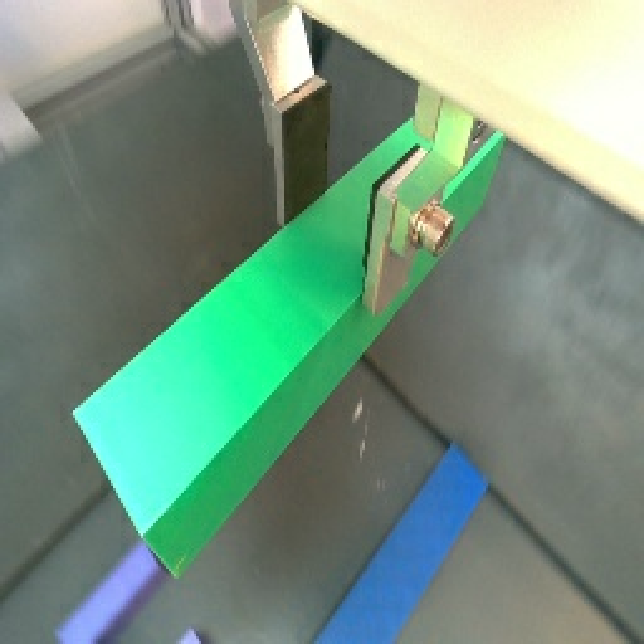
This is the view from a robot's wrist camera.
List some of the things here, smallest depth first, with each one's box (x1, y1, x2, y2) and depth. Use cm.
blue rectangular block: [317, 445, 488, 644], 27.8 cm
purple block: [55, 543, 166, 644], 28.6 cm

